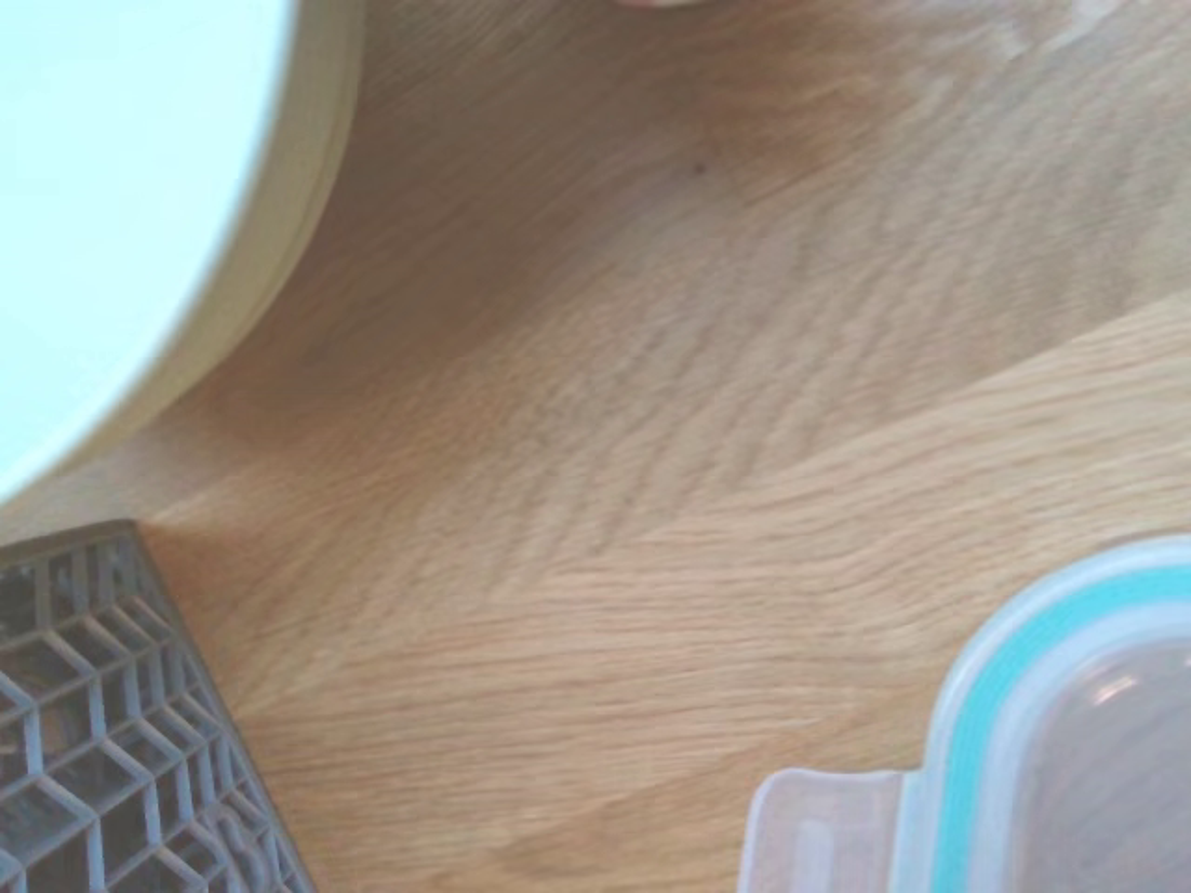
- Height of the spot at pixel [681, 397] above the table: 0.0 cm
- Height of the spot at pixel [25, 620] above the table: 4.4 cm
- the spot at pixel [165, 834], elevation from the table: 3.7 cm
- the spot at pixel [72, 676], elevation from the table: 4.0 cm
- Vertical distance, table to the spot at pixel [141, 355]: 9.2 cm
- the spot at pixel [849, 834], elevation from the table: 0.0 cm
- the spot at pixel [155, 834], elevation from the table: 4.0 cm
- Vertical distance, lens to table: 23.3 cm
